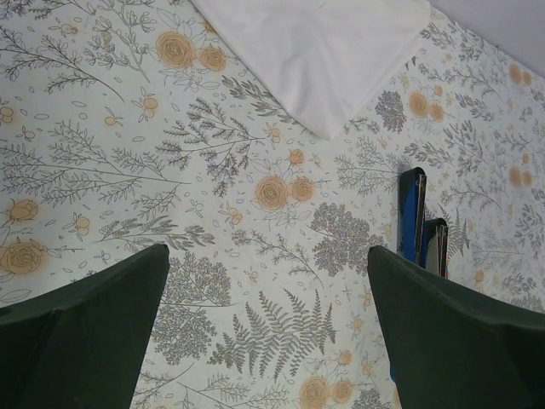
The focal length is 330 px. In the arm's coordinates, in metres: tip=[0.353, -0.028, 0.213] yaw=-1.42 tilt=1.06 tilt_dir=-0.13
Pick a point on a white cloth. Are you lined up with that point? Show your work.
White cloth: at (322, 54)
Going straight down, the gripper lands at: (178, 249)
Offset right in the picture ≈ 0.159 m
Offset up in the picture ≈ 0.237 m
Picture right, in the arm's axes = (cos(yaw), sin(yaw)) = (cos(-1.42), sin(-1.42)) = (0.150, -0.989)
Picture up, in the arm's axes = (-sin(yaw), cos(yaw)) = (0.989, 0.150)
Move = offset right × picture right + offset up × picture up = 0.159 × (0.150, -0.989) + 0.237 × (0.989, 0.150) = (0.258, -0.122) m
Target = tip + move = (0.353, -0.028) + (0.258, -0.122) = (0.611, -0.150) m
Length of the move = √(0.258² + (-0.122)²) = 0.285 m
Lined up (within 0.02 m)? 0.285 ≥ 0.02, so no
